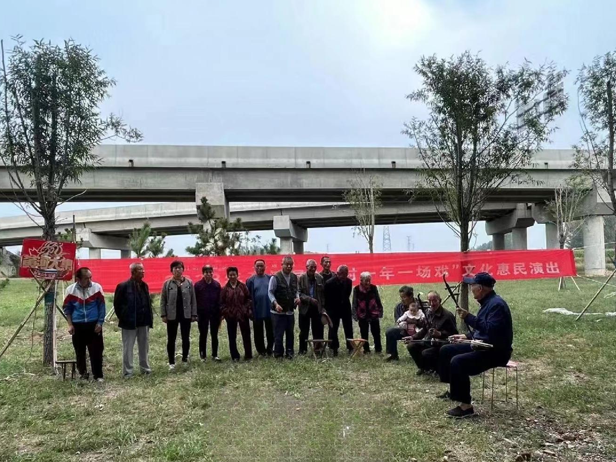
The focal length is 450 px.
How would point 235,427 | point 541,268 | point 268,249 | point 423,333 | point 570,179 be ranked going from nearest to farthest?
point 235,427
point 423,333
point 541,268
point 570,179
point 268,249

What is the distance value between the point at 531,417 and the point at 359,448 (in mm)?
2051

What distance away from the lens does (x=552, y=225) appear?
100ft

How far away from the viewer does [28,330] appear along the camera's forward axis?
11.3 metres

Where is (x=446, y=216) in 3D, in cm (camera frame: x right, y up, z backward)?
(331, 36, -1079)

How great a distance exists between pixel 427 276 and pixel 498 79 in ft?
20.5

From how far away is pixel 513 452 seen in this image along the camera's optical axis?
3867 mm

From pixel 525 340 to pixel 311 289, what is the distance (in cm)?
426

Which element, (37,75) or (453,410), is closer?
(453,410)

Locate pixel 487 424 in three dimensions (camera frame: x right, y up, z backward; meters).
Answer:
(1.78, -1.92, -4.47)

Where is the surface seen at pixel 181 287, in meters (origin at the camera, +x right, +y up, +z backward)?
(-1.99, -0.88, -7.03)

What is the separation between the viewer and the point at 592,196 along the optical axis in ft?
81.4

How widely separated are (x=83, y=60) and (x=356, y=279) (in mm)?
8719

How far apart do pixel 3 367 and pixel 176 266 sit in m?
3.38

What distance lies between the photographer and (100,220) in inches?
1489

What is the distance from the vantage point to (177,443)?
13.4 ft

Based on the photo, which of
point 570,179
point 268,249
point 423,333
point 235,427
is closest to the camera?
point 235,427

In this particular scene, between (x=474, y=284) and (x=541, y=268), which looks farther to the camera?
(x=541, y=268)

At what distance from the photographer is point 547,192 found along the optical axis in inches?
1027

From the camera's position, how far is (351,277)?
42.8 ft

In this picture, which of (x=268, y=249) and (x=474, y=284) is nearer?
(x=474, y=284)

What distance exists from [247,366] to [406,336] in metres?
2.48

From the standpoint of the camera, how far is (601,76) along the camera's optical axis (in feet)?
32.4
